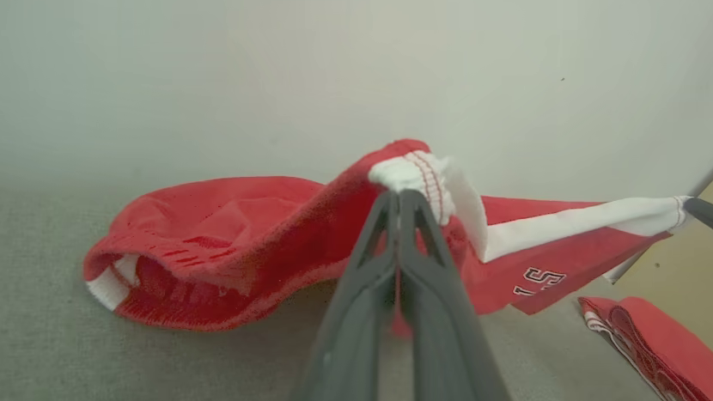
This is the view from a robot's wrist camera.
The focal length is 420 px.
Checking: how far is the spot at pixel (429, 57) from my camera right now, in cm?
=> around 50.1 centimetres
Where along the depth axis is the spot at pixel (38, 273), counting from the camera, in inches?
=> around 8.4 inches
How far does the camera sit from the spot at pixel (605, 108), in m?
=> around 0.694 metres
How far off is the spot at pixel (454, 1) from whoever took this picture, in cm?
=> around 46.6 centimetres
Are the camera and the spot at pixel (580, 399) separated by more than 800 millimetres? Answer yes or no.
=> no
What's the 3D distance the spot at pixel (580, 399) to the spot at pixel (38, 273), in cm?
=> around 38.5 centimetres
